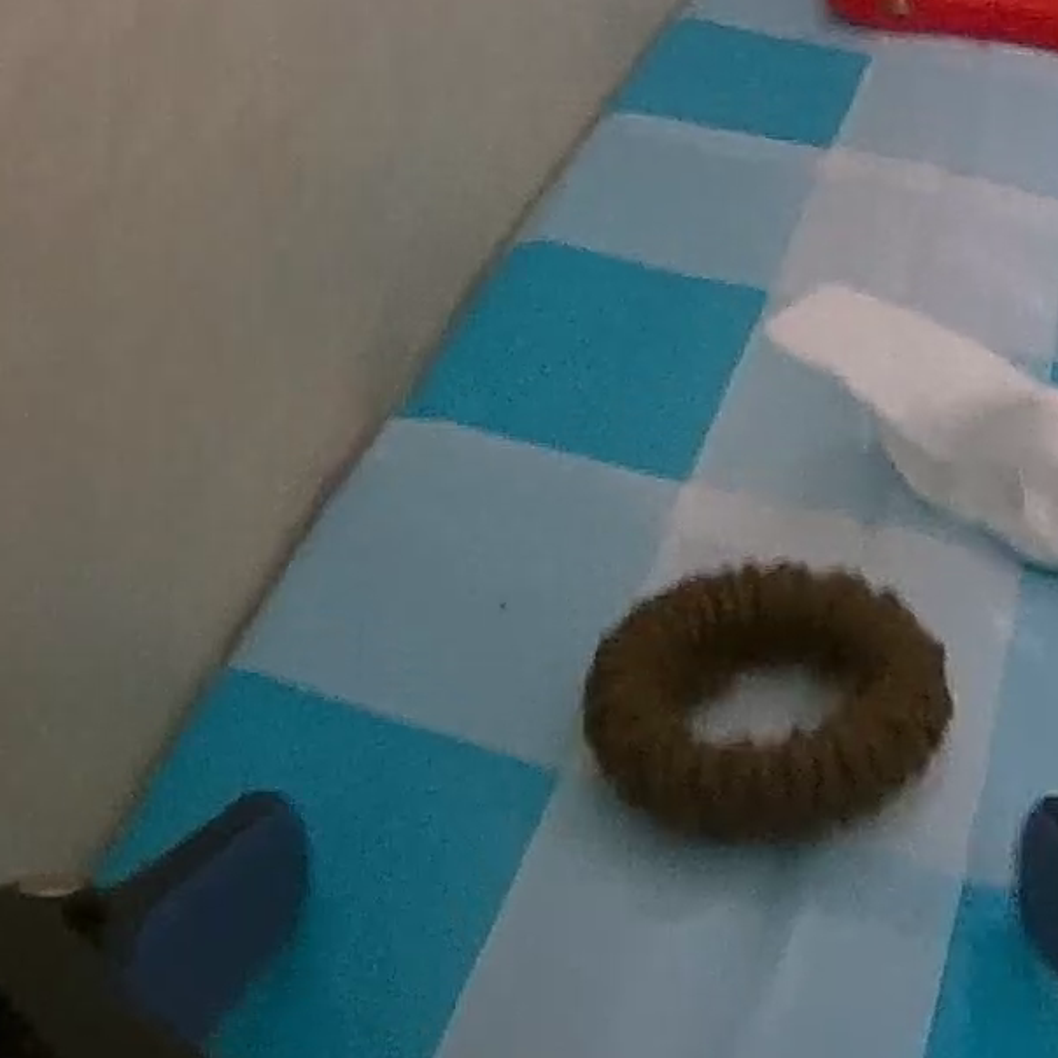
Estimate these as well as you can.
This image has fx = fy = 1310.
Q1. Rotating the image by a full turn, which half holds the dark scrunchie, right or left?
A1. right

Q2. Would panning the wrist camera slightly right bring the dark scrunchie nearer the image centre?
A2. yes

